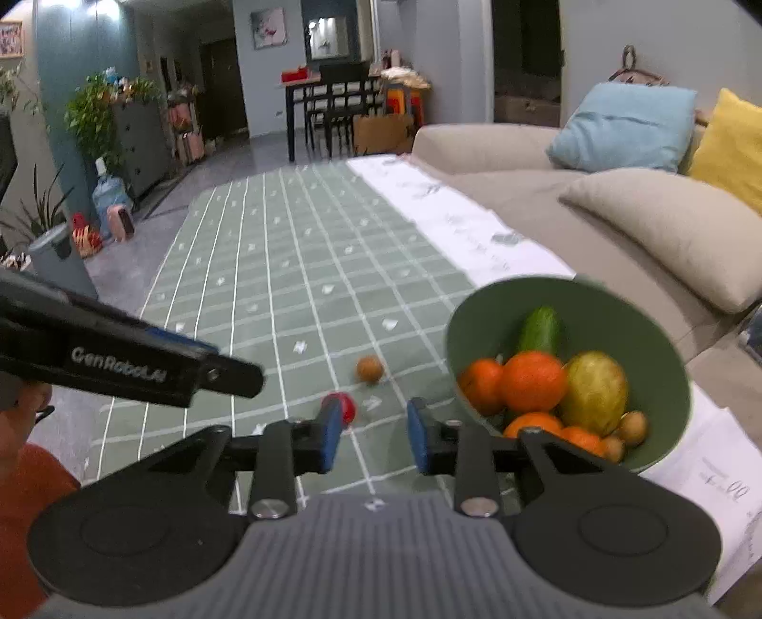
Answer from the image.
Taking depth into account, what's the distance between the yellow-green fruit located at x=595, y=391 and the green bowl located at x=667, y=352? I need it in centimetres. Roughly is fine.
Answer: 8 centimetres.
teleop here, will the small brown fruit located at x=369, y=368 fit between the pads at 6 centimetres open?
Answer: Yes.
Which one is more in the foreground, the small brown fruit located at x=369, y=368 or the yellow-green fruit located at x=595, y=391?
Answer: The yellow-green fruit.
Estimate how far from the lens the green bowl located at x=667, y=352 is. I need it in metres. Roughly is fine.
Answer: 0.21 metres.
